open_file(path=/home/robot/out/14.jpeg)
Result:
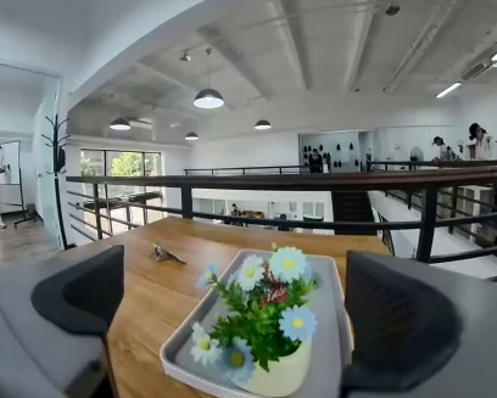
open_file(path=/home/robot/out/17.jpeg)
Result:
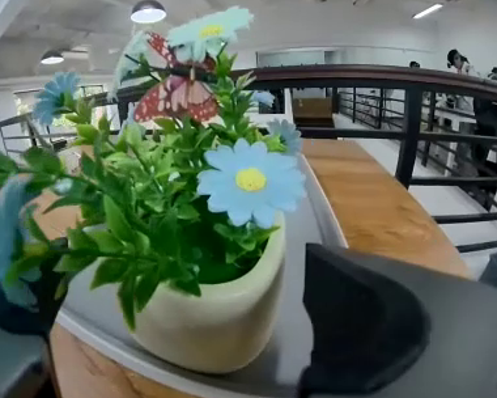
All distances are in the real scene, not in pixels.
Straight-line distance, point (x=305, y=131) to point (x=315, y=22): 249.3 inches.
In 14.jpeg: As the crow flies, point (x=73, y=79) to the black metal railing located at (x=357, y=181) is 136.4 inches.
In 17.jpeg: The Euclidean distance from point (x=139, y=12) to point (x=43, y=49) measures 165.4 inches.
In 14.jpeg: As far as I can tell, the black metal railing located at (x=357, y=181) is 30.1 inches from the camera.
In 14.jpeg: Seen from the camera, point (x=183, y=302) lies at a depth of 15.1 inches.
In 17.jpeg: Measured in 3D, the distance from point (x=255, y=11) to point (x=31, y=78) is 265.4 inches.
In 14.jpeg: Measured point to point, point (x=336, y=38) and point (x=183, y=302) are 197.4 inches apart.
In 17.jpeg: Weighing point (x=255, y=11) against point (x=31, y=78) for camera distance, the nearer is point (x=31, y=78).
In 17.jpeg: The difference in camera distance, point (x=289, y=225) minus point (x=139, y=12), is -54.3 inches.
